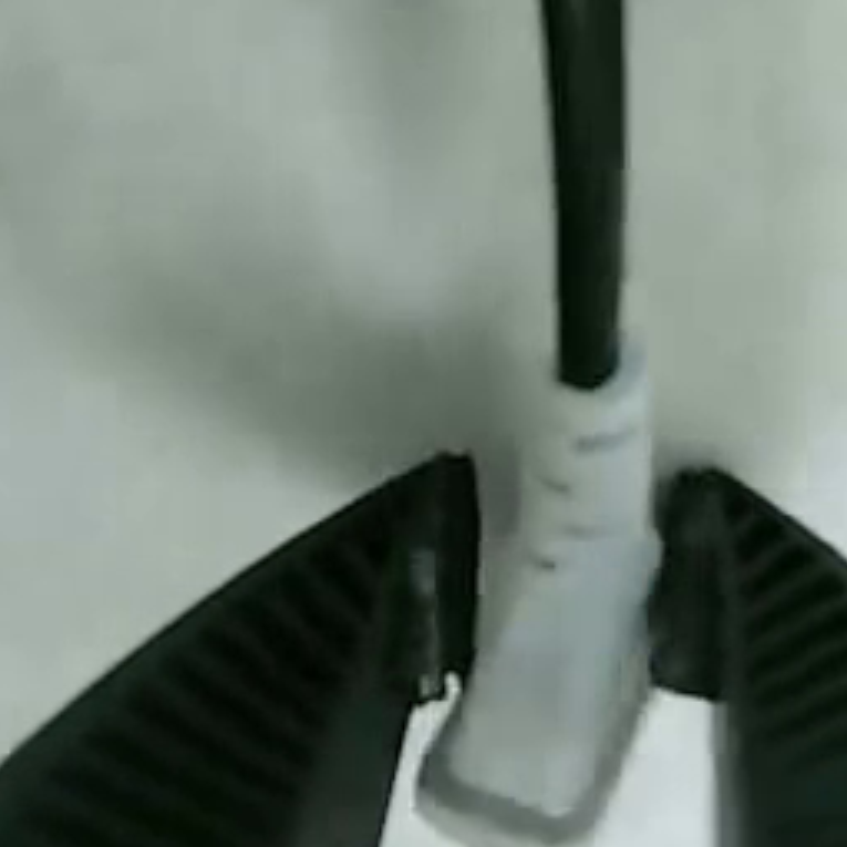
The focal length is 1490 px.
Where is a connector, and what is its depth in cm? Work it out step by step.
Location: (523, 768)
Edge pixels: (492, 607), (645, 654)
Size in pixels = sqrt((645 - 492)**2 + (654 - 607)**2) = 160 px
Real size ~ 1.3 cm
Distance = focal length * real size / size in pixels = 1490 * 1.3 / 160 = 12.1 cm
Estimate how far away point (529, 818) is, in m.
0.130
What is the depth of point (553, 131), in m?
0.106
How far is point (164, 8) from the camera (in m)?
0.111
